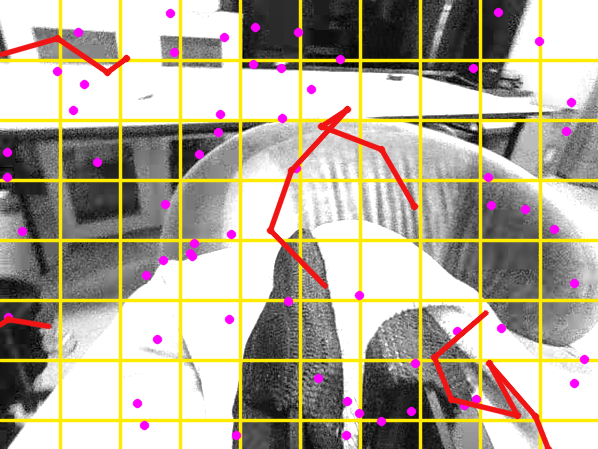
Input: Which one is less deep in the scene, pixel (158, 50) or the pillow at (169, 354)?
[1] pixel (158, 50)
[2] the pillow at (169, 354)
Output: 2
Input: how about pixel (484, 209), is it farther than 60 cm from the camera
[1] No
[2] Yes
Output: 2
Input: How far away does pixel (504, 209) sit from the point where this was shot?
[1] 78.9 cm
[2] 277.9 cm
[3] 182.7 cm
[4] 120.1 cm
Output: 1
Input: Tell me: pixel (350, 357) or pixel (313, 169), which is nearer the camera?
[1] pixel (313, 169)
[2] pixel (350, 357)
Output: 2
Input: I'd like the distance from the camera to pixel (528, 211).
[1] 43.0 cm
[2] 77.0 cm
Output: 2
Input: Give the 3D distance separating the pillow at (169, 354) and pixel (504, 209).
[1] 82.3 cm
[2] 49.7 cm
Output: 1
